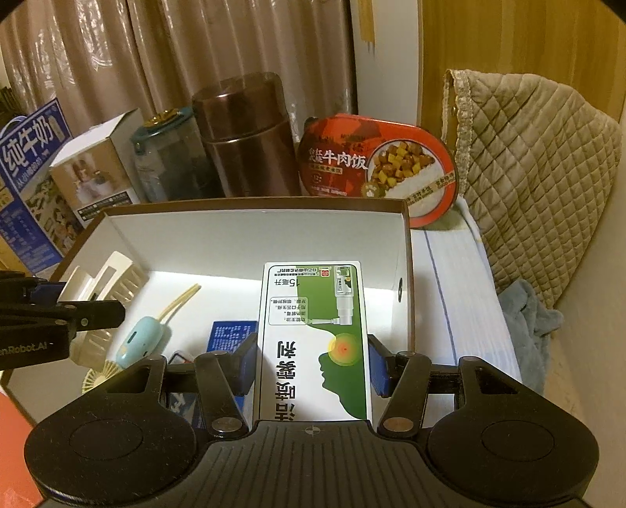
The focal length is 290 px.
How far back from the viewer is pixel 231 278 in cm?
33.8

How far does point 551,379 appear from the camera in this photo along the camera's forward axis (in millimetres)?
461

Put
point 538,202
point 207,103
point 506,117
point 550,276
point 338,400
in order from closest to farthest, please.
point 338,400 < point 207,103 < point 506,117 < point 538,202 < point 550,276

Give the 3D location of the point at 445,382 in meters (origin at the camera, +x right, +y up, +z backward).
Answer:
(0.042, -0.035, -0.081)

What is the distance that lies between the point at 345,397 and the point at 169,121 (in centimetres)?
38.7

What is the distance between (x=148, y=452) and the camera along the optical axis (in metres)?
0.043

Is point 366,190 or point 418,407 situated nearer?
point 418,407

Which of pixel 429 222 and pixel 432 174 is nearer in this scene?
pixel 432 174

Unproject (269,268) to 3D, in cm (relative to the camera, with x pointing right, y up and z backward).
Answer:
(-2.2, 0.1, -14.6)

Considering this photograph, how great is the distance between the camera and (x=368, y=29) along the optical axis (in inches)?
20.99

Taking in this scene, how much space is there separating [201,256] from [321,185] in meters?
0.182

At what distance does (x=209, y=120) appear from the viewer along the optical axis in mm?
286

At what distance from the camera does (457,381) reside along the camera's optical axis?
7.8 cm

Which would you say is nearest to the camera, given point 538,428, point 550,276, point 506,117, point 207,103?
point 538,428

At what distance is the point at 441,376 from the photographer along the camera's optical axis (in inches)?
3.23

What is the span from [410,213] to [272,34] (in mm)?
1012

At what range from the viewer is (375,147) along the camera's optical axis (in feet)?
1.048

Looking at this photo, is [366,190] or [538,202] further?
[538,202]

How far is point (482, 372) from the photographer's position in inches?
2.91

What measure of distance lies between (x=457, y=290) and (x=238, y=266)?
0.798 ft

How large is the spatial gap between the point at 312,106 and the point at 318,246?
1.123 m

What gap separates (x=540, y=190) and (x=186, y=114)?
0.574 metres

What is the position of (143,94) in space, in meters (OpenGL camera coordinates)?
(-0.761, 0.795, -0.981)
